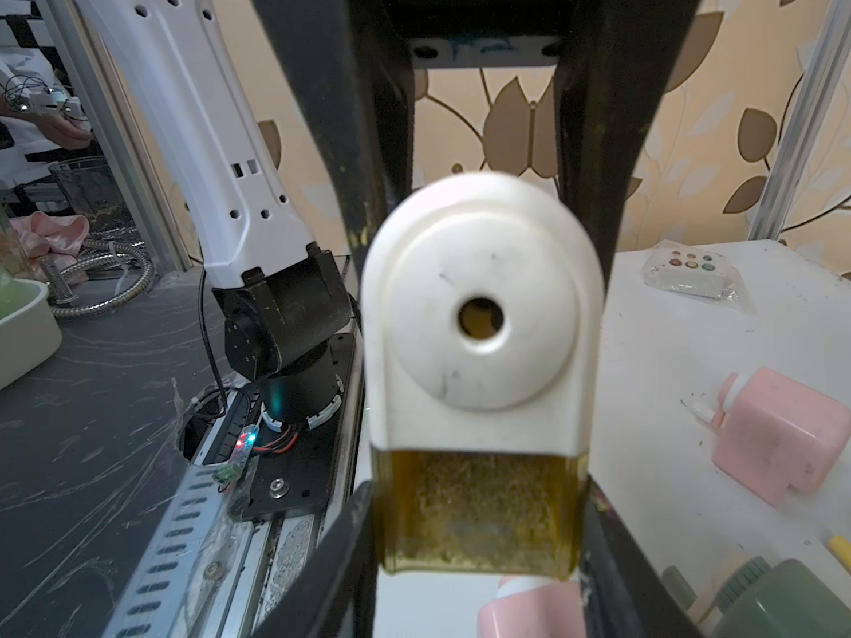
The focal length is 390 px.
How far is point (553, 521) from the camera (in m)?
0.085
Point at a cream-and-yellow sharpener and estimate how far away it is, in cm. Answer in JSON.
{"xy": [484, 283], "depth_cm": 7.2}
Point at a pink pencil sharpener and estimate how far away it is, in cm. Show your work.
Location: (786, 429)
Opposite edges: (748, 487), (800, 383)
Size in the image = sqrt((800 - 748)**2 + (487 - 383)**2) = 116 px
Actual size ~ 8.7 cm
Depth = focal length * actual size / size in the image = 390 * 8.7 / 116 = 29.2 cm
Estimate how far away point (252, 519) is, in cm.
28.4
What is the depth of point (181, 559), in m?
0.265
